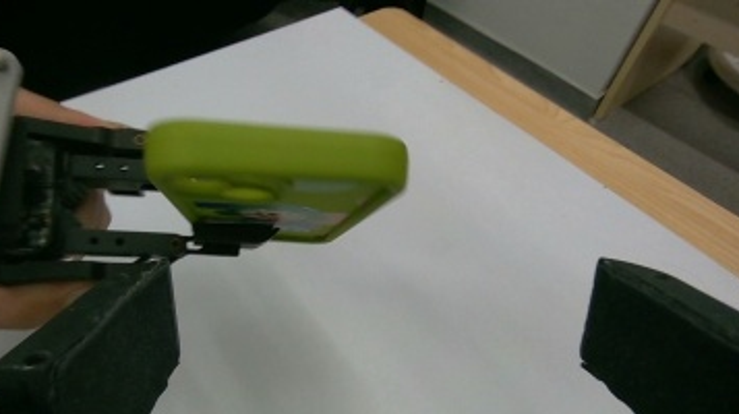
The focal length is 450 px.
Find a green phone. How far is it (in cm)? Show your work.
Pixel: (301, 181)
Opposite edges: (147, 172), (401, 192)
Apparent span = √((401 − 147)² + (192 − 172)²) = 255 px
Actual span ≈ 6.9 cm
Depth = focal length × actual span / apparent span = 450 × 6.9 / 255 = 12.2 cm
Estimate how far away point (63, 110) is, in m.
0.203
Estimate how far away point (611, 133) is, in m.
1.448
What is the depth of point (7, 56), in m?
0.136
